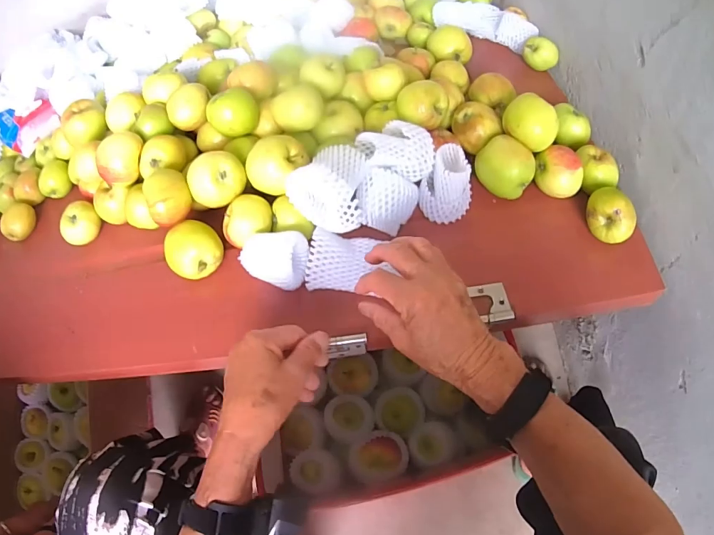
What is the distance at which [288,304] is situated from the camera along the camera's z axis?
18.46 inches

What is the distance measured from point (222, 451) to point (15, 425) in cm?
69.2

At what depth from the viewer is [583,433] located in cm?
28.6

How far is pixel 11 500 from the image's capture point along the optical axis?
55.9 centimetres

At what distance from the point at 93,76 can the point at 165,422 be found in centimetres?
70.4

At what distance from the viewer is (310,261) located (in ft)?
1.455

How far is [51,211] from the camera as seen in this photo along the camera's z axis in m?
0.581

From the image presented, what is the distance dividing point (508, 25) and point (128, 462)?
84.7cm

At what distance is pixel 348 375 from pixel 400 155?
410 mm

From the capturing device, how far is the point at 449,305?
0.334 meters

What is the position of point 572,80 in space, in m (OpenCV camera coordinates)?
(0.358, -0.311, 0.612)

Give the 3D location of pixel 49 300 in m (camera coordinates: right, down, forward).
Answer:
(-0.426, 0.039, 0.498)

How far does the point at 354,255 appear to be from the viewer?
0.450 metres

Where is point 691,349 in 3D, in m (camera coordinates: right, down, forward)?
(0.421, 0.092, 0.420)

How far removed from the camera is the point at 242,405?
1.012 feet

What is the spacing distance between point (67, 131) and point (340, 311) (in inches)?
18.65

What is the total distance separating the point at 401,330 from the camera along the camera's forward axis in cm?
34.8
